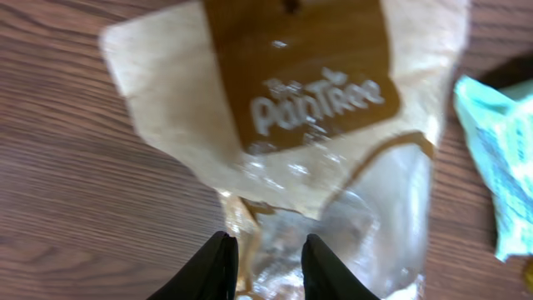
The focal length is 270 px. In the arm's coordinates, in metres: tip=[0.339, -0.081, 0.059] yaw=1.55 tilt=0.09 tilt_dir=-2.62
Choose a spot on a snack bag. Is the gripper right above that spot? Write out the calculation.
Snack bag: pixel (284, 91)
Where the gripper would land: (271, 173)
Offset right in the picture ≈ 0.006 m
Offset up in the picture ≈ 0.046 m
Picture right, in the arm's axes = (cos(yaw), sin(yaw)) = (cos(1.55), sin(1.55)) = (0.021, 1.000)
Picture up, in the arm's axes = (-sin(yaw), cos(yaw)) = (-1.000, 0.021)
Move = offset right × picture right + offset up × picture up = 0.006 × (0.021, 1.000) + 0.046 × (-1.000, 0.021) = (-0.046, 0.007) m
Goal = tip + move = (0.339, -0.081) + (-0.046, 0.007) = (0.293, -0.074) m
Length of the move = √((-0.046)² + 0.007²) = 0.047 m
Lined up (within 0.02 m)? 0.047 ≥ 0.02, so no
